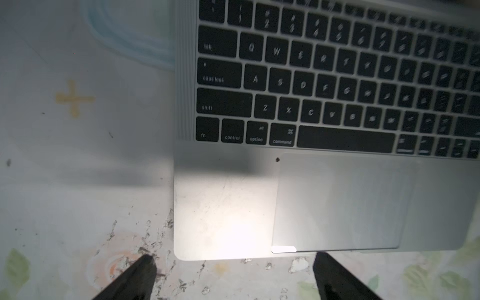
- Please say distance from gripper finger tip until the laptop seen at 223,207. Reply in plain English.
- It's 50 mm.
